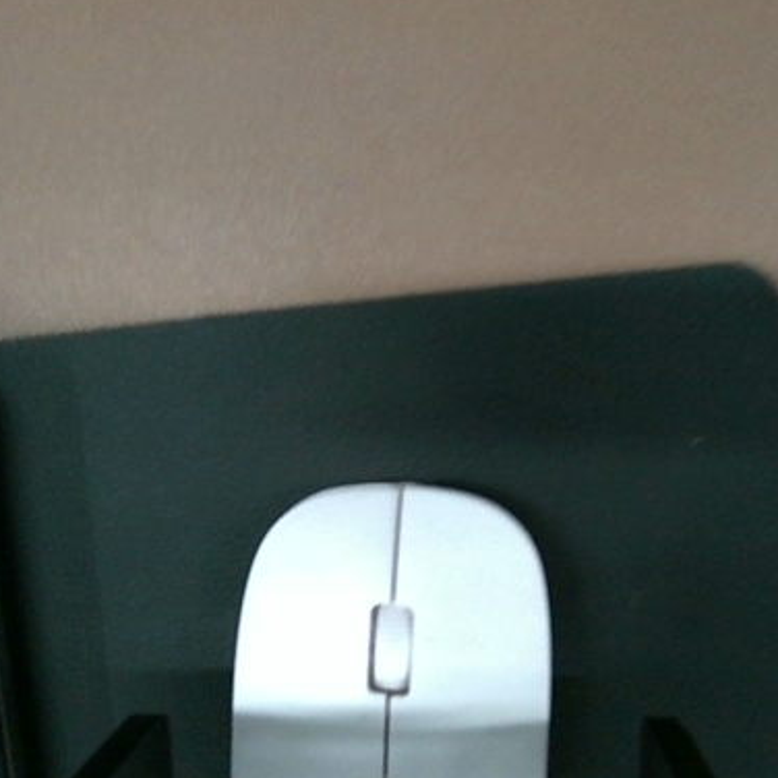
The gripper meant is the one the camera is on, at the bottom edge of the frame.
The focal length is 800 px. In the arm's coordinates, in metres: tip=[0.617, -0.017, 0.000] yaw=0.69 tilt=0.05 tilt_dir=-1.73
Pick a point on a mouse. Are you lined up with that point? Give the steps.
Mouse: pixel (392, 652)
Where the gripper would land: (405, 763)
Error right in the image ≈ -0.001 m
Error up in the image ≈ 0.029 m
Image right, in the arm's axes = (cos(yaw), sin(yaw)) = (cos(0.69), sin(0.69)) = (0.771, 0.637)
Image up, in the arm's axes = (-sin(yaw), cos(yaw)) = (-0.637, 0.771)
Move = error right × image right + error up × image up = -0.001 × (0.771, 0.637) + 0.029 × (-0.637, 0.771) = (-0.019, 0.022) m
New position = tip + move = (0.617, -0.017) + (-0.019, 0.022) = (0.598, 0.005) m
Length of the move = √((-0.019)² + 0.022²) = 0.029 m
Lined up (within 0.02 m)? 0.029 ≥ 0.02, so no
